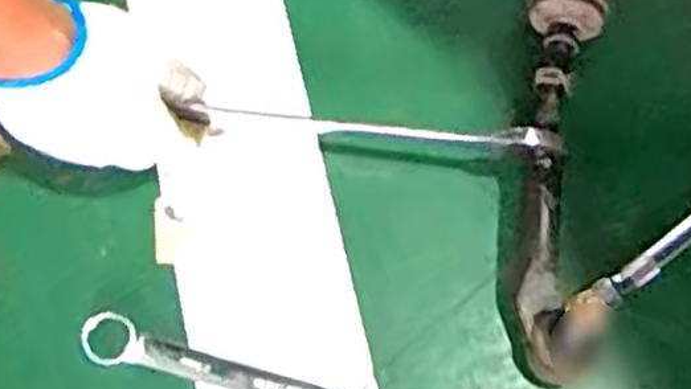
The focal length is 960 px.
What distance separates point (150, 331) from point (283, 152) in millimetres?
134

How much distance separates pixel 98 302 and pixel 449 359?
209mm

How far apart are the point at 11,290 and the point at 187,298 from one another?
103 millimetres

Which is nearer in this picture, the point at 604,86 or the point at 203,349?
the point at 203,349

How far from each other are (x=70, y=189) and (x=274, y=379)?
0.17 metres

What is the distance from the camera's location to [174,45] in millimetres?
625

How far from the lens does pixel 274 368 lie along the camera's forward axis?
22.50 inches

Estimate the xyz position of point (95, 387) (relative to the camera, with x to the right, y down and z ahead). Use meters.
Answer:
(-0.142, 0.110, 0.575)

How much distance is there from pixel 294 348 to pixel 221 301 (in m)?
0.05

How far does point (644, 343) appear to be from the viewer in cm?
56.4

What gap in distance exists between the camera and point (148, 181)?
61.5cm

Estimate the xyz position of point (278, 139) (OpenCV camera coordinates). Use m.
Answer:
(-0.042, -0.035, 0.617)

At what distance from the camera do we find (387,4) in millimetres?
652

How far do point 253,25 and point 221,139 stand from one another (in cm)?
8.3

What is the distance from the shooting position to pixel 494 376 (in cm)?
56.3

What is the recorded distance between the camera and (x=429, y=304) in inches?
22.98

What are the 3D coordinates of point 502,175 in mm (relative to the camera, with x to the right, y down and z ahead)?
(99, -12, 599)

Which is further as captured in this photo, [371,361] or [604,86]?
[604,86]

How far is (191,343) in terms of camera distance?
57.4 cm

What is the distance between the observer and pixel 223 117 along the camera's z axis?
2.020 ft
